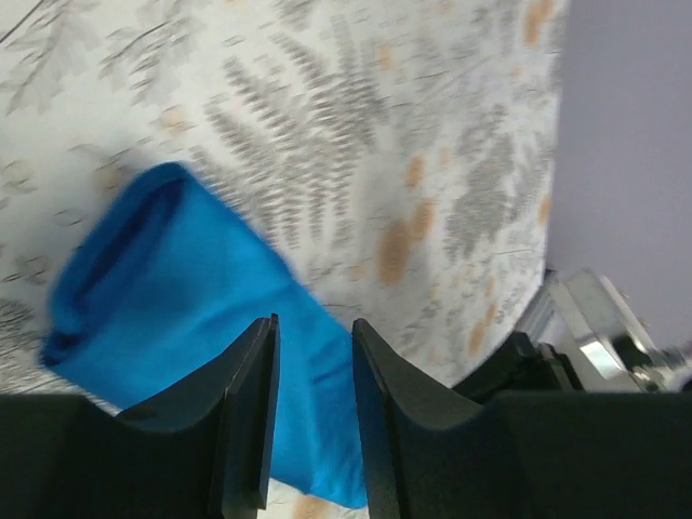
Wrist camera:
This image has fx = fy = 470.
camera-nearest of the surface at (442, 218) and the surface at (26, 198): The surface at (26, 198)
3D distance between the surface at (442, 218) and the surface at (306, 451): 0.205 metres
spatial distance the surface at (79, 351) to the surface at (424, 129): 0.249 metres
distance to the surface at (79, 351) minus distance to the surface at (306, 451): -0.097 metres
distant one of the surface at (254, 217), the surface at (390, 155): The surface at (390, 155)
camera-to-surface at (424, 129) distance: 0.315 metres
